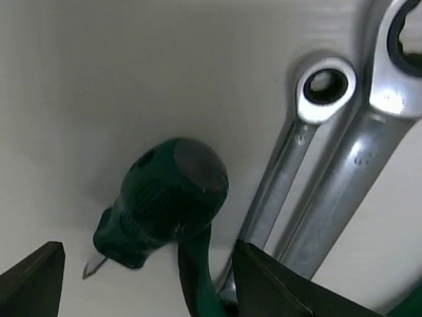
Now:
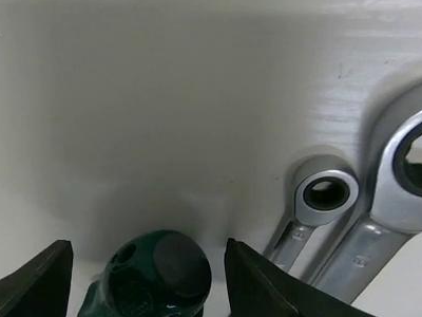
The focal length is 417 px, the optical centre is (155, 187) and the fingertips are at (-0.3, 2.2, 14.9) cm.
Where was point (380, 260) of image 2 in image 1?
[382, 156]
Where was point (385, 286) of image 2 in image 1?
[389, 186]
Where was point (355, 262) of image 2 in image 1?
[356, 162]
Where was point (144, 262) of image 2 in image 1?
[164, 164]
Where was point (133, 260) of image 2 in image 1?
[153, 163]
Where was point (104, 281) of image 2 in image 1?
[125, 190]
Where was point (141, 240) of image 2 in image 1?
[157, 146]
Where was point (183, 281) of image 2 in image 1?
[201, 181]
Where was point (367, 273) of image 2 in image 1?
[370, 172]
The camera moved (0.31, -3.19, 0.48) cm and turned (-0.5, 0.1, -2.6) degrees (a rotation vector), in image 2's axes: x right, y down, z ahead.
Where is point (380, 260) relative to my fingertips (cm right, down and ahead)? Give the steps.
In image 1: (382, 156)
Lens distortion: small
With the camera's turn undone = (382, 156) rotated by (0.5, -0.1, 2.6) degrees = (382, 163)
Disparity in y = 163 - 260 = -97 px
Pixels from centre = 163 - 187 = -24 px
Depth = (focal length * move down - pixels from centre * move ahead) / disparity = (417 * (-3.19) - (-24) * 0.48) / (-97) = (-1330.23 - (-11.52)) / (-97) = -1318.71 / (-97) = 13.6 cm
Right of the camera = (x - centre x) * depth / focal length = (380 - 155) * 13.6 / 417 = 7.3 cm
Down from the camera = (y - centre y) * depth / focal length = (260 - 187) * 13.6 / 417 = 2.4 cm
From the fingertips = (right, down, depth) - fingertips = (7.3, 2.4, 13.6) - (-0.3, 2.2, 14.9) = (7.6, 0.2, -1.3) cm
Would the fingertips close on that exact spot? no
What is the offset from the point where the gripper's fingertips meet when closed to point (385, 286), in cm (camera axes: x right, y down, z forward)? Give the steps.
In image 1: (389, 186)
Lens distortion: small
With the camera's turn undone = (389, 186) rotated by (0.5, -0.1, 2.6) degrees = (388, 193)
Disparity in y = 193 - 286 = -93 px
Pixels from centre = 193 - 187 = 6 px
Depth = (focal length * move down - pixels from centre * move ahead) / disparity = (417 * (-3.19) - 6 * 0.48) / (-93) = (-1330.23 - 2.88) / (-93) = -1333.11 / (-93) = 14.3 cm
Right of the camera = (x - centre x) * depth / focal length = (385 - 155) * 14.3 / 417 = 7.9 cm
Down from the camera = (y - centre y) * depth / focal length = (286 - 187) * 14.3 / 417 = 3.4 cm
From the fingertips = (right, down, depth) - fingertips = (7.9, 3.4, 14.3) - (-0.3, 2.2, 14.9) = (8.2, 1.2, -0.6) cm
Would the fingertips close on that exact spot? no
